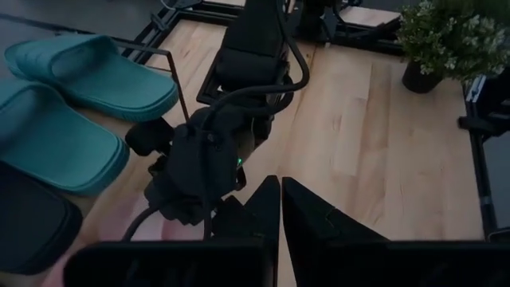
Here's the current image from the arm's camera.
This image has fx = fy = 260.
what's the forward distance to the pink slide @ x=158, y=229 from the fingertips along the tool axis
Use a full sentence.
The forward distance from the fingertips along the gripper's pointing direction to the pink slide @ x=158, y=229 is 23.3 cm.
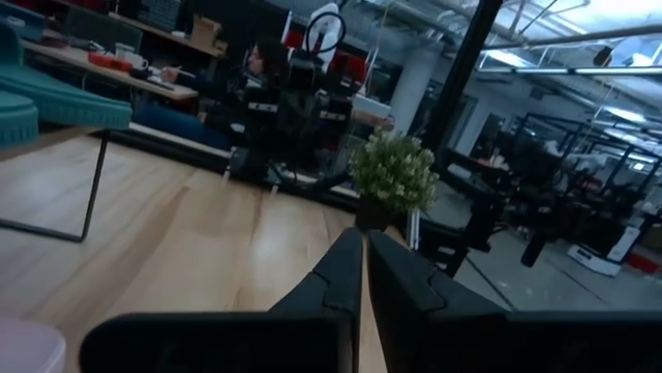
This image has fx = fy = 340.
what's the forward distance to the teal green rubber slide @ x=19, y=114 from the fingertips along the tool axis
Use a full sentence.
The forward distance from the fingertips along the gripper's pointing direction to the teal green rubber slide @ x=19, y=114 is 9.6 cm.
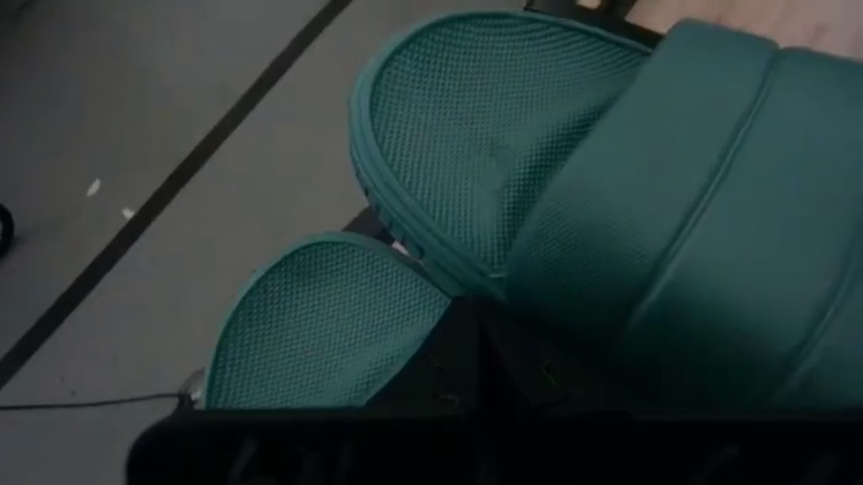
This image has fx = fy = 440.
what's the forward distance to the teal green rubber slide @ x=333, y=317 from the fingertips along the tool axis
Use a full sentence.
The forward distance from the fingertips along the gripper's pointing direction to the teal green rubber slide @ x=333, y=317 is 3.2 cm.
